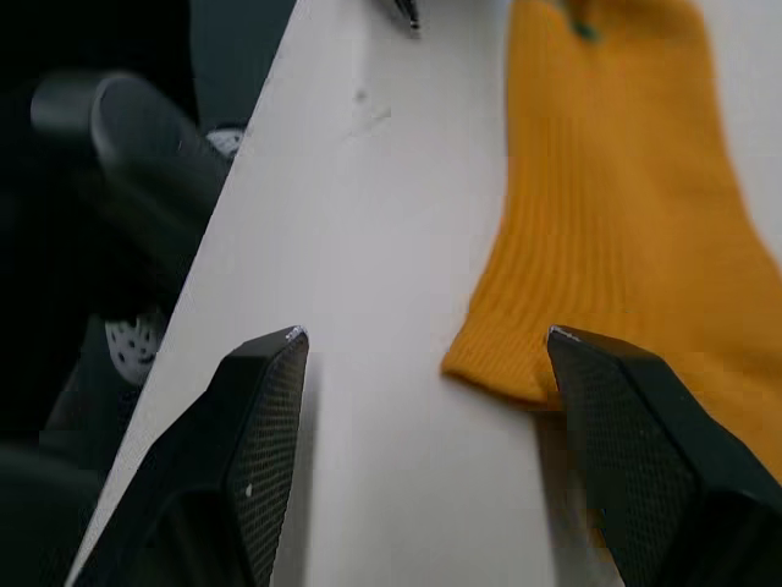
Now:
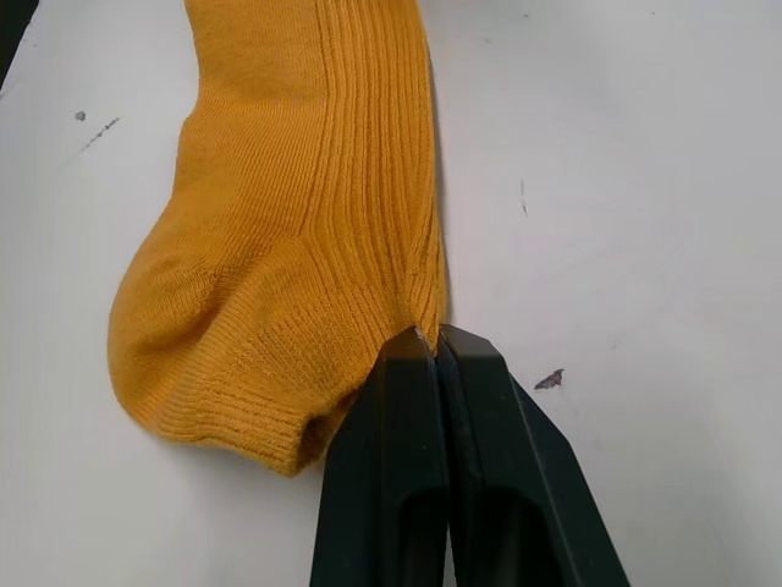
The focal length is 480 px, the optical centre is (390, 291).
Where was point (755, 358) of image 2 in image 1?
out of view
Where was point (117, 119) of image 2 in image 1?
[390, 107]
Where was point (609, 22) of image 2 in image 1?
out of view
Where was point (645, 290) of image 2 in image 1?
out of view
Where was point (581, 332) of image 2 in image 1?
out of view
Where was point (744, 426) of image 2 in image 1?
out of view
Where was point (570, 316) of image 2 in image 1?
out of view
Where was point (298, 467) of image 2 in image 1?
on the gripper
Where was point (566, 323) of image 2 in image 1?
out of view
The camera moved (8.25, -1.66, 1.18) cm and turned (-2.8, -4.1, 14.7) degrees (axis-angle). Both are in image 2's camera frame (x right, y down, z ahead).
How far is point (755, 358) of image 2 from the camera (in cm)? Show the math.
In image 1: out of view, so can't triangulate
Depth ≈ 10.0 cm
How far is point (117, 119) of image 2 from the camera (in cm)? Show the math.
In image 1: (390, 107)
Lens distortion: small
With the camera's turn undone = (390, 107) rotated by (2.8, 4.1, -14.7) degrees = (374, 82)
Disparity in x = 374 − 117 = 257 px
Pixels from centre = 374 − 390 = -16 px
Depth = (focal length × move right − pixels from centre × move ahead) / disparity = (480 × 8.25 − (-16) × 1.18) / 257 = (3960 − (-18.88)) / 257 = 3978.88 / 257 = 15.5 cm
